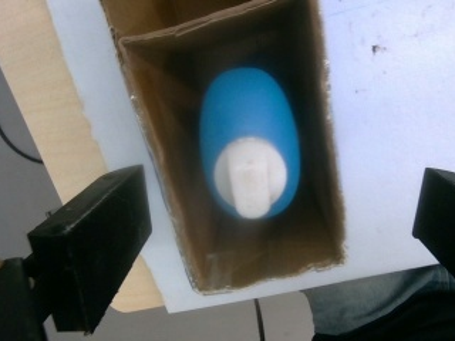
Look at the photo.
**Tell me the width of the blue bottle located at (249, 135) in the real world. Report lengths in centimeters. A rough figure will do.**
Around 5 centimeters

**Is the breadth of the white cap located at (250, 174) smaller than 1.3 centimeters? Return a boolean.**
False

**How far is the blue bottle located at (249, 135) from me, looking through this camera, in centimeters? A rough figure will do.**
Around 14 centimeters

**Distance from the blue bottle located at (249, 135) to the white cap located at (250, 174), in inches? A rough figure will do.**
Around 1 inch

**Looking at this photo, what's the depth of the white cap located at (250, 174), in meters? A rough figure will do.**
Around 0.13 meters

